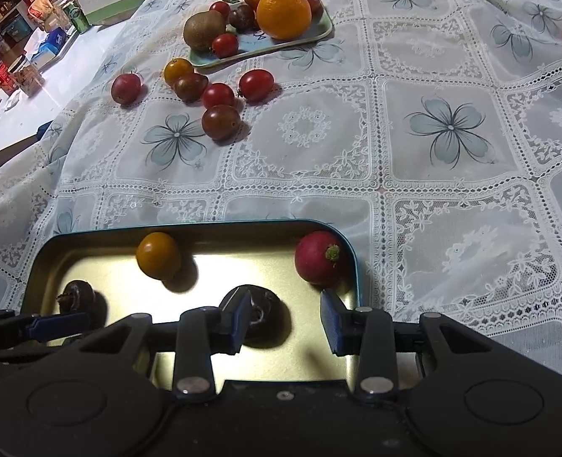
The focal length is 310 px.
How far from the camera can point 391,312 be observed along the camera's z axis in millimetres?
201

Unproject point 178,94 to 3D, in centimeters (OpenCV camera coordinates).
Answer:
(-11.9, -15.4, 32.5)

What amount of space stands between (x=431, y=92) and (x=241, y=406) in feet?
1.009

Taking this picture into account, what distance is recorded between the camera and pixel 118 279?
260 mm

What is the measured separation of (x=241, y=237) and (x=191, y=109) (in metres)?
0.179

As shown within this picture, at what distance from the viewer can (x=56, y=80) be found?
718 millimetres

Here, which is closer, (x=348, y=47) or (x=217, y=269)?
(x=217, y=269)

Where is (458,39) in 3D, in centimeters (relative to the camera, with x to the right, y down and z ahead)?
(21.2, -22.5, 27.9)

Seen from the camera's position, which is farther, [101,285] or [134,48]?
[134,48]

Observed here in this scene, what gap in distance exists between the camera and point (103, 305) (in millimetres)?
254

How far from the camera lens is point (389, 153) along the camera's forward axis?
0.245 meters

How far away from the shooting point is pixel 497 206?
19.5 centimetres

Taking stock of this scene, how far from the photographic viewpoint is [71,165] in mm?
325

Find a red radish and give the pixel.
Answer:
[318, 258]

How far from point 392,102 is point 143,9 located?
68.0 centimetres

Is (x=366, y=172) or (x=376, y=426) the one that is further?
(x=366, y=172)

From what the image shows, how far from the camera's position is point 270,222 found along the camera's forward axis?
0.220m

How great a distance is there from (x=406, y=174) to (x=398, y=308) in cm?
10.6
